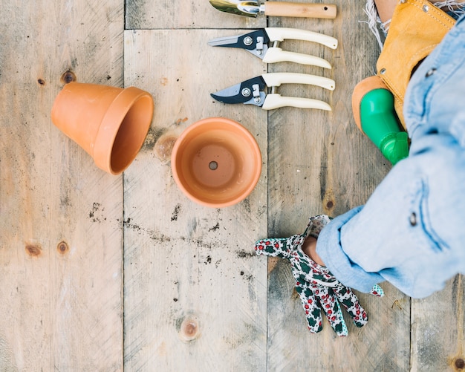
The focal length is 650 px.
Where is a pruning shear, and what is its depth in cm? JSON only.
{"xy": [273, 51], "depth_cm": 101.9}
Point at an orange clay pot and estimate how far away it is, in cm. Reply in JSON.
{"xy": [105, 122], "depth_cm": 90.3}
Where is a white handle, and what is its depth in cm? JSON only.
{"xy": [300, 36], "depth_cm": 101.9}
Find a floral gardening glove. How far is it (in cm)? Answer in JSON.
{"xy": [317, 281], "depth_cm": 100.3}
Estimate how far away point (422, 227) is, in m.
0.77
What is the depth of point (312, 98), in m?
1.04
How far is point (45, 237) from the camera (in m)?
1.04
